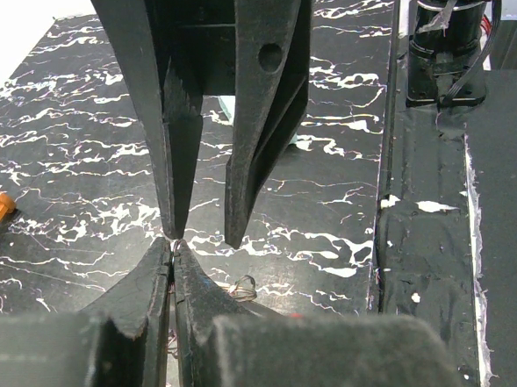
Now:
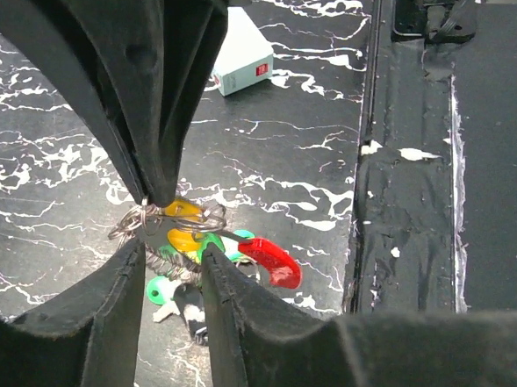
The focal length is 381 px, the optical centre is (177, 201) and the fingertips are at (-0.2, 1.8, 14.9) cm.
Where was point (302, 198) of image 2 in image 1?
[324, 248]
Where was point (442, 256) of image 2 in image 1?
[463, 302]
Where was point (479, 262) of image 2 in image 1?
[500, 308]
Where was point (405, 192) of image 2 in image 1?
[423, 241]
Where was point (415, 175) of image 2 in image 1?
[433, 226]
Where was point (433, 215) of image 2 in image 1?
[452, 262]
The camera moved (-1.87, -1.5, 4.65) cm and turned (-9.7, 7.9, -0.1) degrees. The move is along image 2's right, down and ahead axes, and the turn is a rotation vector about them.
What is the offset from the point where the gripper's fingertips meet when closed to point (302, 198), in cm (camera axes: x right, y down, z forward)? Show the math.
In image 1: (324, 248)
Lens distortion: small
Without the rotation = (324, 248) rotated by (9.7, -7.9, 0.1) degrees = (266, 183)
Disparity in x = 266 - 302 = -36 px
Pixels from centre = 266 - 177 = 89 px
Depth = (focal length * move right - pixels from centre * move ahead) / disparity = (381 * (-1.87) - 89 * 4.65) / (-36) = (-712.47 - 413.85) / (-36) = -1126.32 / (-36) = 31.3 cm
Right of the camera = (x - centre x) * depth / focal length = (302 - 177) * 31.3 / 381 = 10.3 cm
Down from the camera = (y - centre y) * depth / focal length = (198 - 201) * 31.3 / 381 = -0.2 cm
Offset = (right, down, depth) - fingertips = (10.3, -0.2, 31.3) - (-0.2, 1.8, 14.9) = (10.5, -2.0, 16.4) cm
Is that point where the fingertips would close? no
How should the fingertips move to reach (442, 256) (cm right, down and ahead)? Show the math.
In image 1: (463, 302)
Lens distortion: small
Without the rotation = (463, 302) rotated by (9.7, -7.9, 0.1) degrees = (382, 230)
Disparity in x = 382 - 442 = -60 px
Pixels from centre = 382 - 177 = 205 px
Depth = (focal length * move right - pixels from centre * move ahead) / disparity = (381 * (-1.87) - 205 * 4.65) / (-60) = (-712.47 - 953.25) / (-60) = -1665.72 / (-60) = 27.8 cm
Right of the camera ~ 19.7 cm
Down from the camera ~ 4.1 cm
Offset = (right, down, depth) - fingertips = (19.7, 4.1, 27.8) - (-0.2, 1.8, 14.9) = (19.9, 2.3, 12.9) cm
Is that point where the fingertips would close? no
